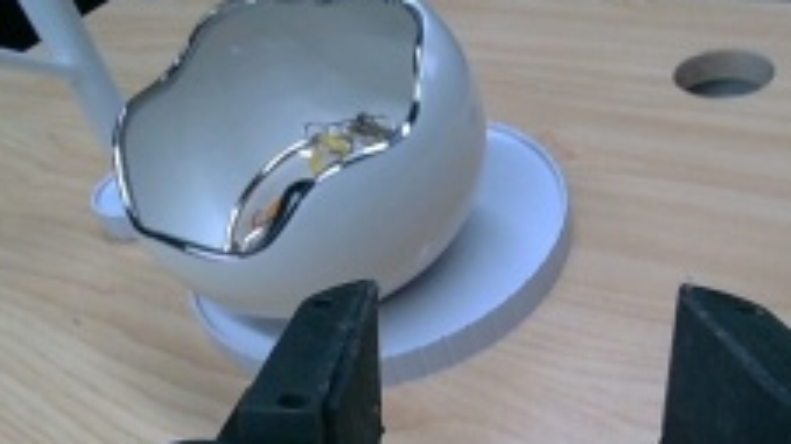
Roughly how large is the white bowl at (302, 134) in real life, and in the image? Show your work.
Real size ≈ 12.2 cm
Edge pixels: (191, 285), (431, 11)
Size in the image = √((431 − 191)² + (285 − 11)²) = 364 px
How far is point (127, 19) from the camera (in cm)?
61.9
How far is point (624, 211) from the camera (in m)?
0.328
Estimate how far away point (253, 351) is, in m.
0.291
